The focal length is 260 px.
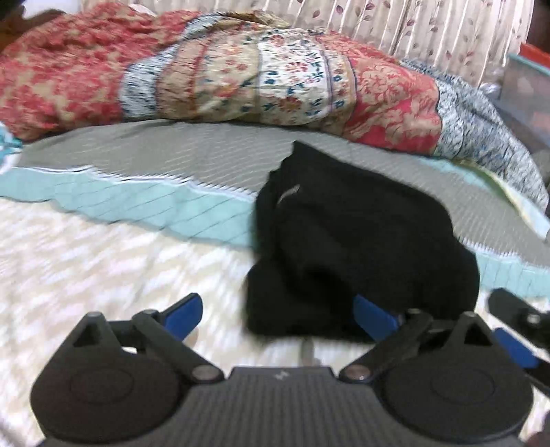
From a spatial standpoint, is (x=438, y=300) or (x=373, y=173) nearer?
(x=438, y=300)

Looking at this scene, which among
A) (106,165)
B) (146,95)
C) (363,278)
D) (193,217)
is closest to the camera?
(363,278)

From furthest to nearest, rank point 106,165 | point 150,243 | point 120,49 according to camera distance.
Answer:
point 120,49 → point 106,165 → point 150,243

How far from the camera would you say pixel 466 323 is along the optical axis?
7.0 cm

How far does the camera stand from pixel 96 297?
0.571ft

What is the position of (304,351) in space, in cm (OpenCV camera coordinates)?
(1.8, 8.9, 18.7)

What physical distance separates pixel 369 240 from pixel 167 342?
160mm

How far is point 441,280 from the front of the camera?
7.35 inches

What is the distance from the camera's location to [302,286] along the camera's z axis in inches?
6.68

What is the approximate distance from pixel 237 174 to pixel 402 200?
0.203 meters

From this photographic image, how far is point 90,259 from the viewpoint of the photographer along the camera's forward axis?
0.650ft

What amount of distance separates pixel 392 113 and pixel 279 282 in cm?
40.5

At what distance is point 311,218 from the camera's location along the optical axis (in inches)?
7.33

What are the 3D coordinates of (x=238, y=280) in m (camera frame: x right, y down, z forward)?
(-0.038, 0.038, 0.221)

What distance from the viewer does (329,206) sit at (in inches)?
7.88

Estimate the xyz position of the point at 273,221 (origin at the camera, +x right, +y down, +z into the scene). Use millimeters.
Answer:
(-7, -12, 210)

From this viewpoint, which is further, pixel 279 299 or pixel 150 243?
pixel 150 243

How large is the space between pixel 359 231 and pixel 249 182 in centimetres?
17.1

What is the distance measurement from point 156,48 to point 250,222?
1.898 feet

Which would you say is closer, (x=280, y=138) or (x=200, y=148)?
(x=200, y=148)

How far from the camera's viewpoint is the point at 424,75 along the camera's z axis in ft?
1.386

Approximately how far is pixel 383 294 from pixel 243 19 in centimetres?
73.3

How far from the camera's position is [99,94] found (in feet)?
1.087
